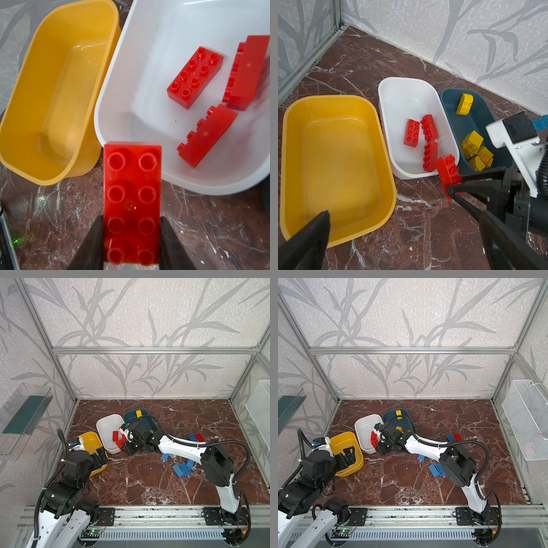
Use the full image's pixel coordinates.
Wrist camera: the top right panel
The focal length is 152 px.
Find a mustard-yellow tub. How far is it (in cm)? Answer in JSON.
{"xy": [294, 164], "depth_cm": 26.1}
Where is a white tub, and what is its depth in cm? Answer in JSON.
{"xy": [400, 105], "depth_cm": 43.5}
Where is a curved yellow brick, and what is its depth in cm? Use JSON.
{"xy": [464, 104], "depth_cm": 46.3}
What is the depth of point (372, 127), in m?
0.341
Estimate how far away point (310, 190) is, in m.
0.277
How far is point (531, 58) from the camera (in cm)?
53.9
